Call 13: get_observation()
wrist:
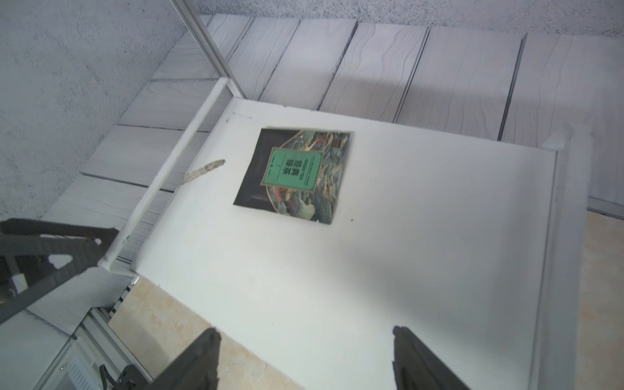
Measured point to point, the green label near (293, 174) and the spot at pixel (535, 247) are 16.6 centimeters apart.
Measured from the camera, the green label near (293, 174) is 18.8 centimeters away.
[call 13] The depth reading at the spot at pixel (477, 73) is 35.3 centimeters.
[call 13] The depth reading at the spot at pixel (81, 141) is 46.3 centimeters.
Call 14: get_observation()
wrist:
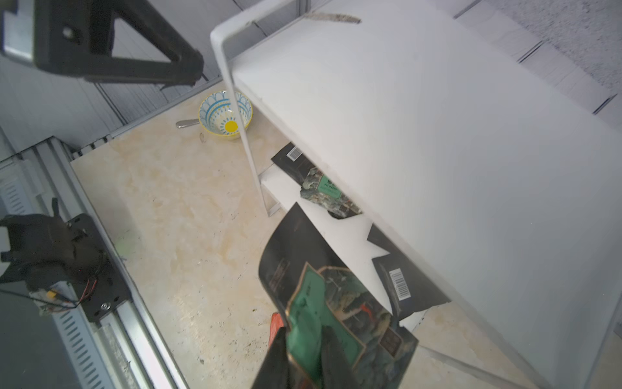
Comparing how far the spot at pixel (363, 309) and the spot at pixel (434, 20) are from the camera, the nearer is the spot at pixel (363, 309).
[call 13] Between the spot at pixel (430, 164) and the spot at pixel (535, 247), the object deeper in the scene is the spot at pixel (430, 164).
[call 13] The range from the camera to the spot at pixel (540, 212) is 13.7 centimeters.
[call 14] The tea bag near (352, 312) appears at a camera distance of 9.6 centimeters.
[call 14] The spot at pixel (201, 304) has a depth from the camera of 41.7 centimeters.
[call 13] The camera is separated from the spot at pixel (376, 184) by 17.2 centimeters.
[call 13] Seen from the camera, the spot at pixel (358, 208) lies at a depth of 16.9 centimeters.
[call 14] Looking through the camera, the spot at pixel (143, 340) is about 39.1 centimeters away.
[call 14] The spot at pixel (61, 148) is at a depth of 48.7 centimeters.
